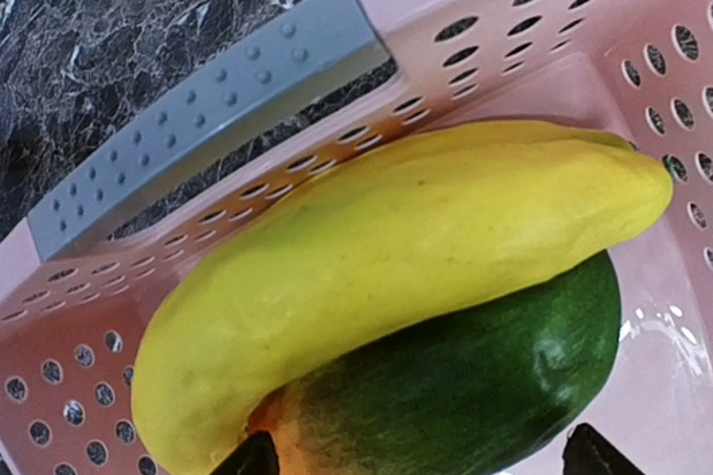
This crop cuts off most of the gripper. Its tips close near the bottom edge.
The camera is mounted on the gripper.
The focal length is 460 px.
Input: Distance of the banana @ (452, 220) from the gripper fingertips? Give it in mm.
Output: The fingertips are 54 millimeters from the banana @ (452, 220).
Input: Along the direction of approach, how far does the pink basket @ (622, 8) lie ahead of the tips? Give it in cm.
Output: Roughly 4.2 centimeters ahead of the tips.
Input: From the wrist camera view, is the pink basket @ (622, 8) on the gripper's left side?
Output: No
